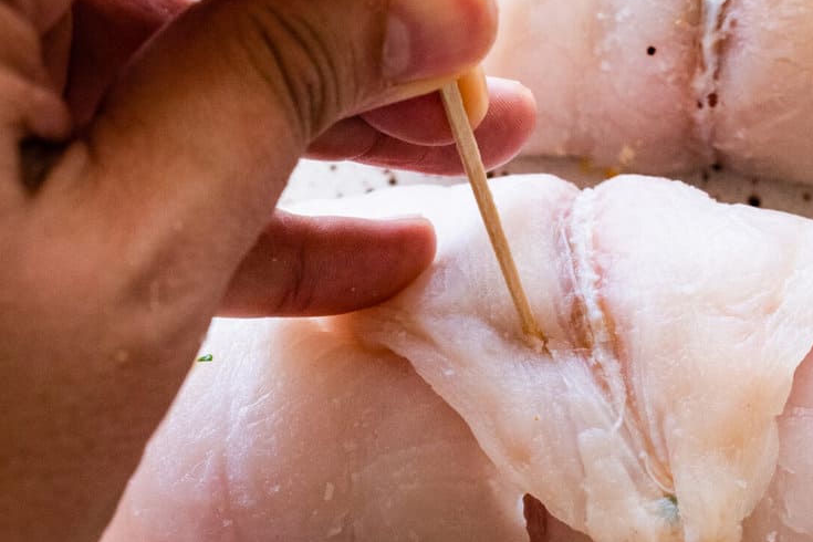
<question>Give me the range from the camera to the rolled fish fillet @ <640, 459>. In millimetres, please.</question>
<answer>Approximately 268 mm.</answer>
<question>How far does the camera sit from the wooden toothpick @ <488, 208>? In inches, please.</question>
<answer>Approximately 10.1 in.</answer>
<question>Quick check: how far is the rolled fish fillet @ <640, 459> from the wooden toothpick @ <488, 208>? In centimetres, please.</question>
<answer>Approximately 3.5 cm.</answer>
